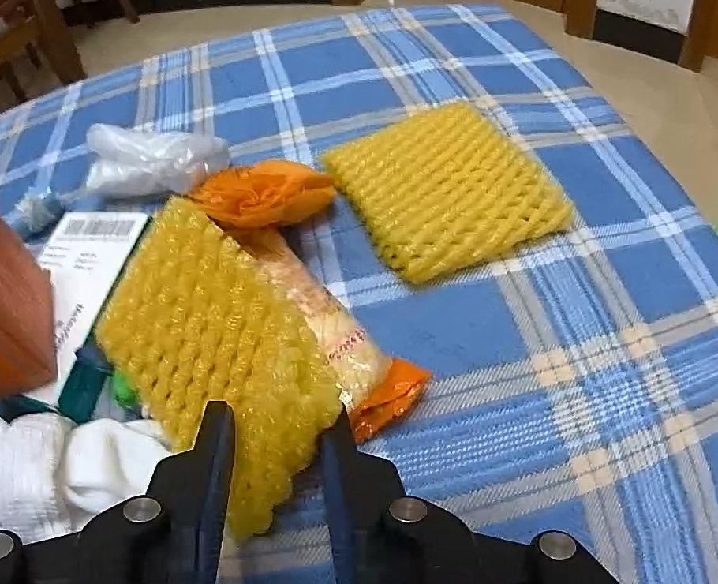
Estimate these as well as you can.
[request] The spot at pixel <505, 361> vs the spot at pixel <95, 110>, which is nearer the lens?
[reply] The spot at pixel <505, 361>
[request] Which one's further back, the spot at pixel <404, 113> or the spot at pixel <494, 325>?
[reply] The spot at pixel <404, 113>
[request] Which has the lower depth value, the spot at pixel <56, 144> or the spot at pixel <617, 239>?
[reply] The spot at pixel <617, 239>
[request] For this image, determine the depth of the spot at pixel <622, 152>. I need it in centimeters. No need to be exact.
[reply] 22 cm
